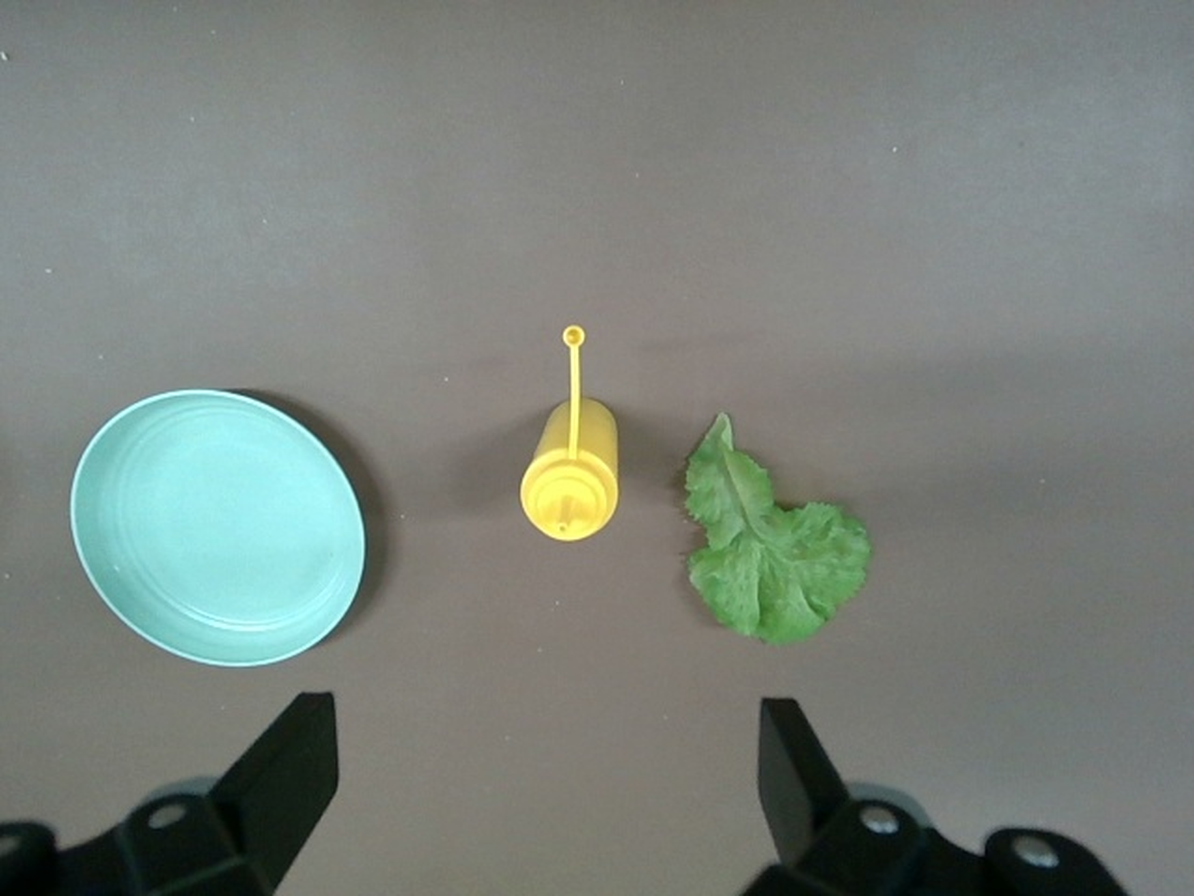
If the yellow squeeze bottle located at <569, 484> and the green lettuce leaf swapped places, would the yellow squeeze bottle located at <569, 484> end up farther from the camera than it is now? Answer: yes
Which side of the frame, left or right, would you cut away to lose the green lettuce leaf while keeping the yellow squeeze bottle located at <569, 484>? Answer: right
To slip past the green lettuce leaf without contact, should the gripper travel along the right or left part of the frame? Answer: left
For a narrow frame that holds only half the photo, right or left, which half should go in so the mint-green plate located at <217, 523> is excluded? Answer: right
